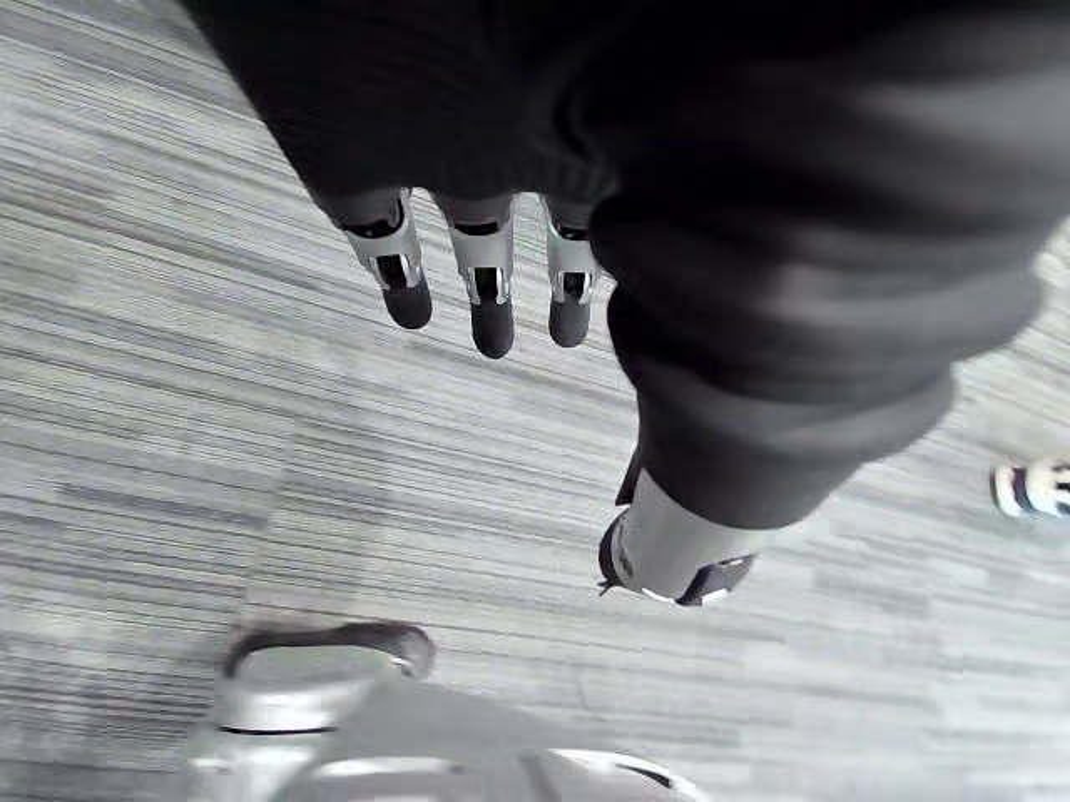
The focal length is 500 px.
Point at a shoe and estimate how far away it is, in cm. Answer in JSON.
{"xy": [1037, 488], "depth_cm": 81.5}
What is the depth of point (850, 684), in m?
0.66
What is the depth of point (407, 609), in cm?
47.9
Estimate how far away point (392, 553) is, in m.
0.48
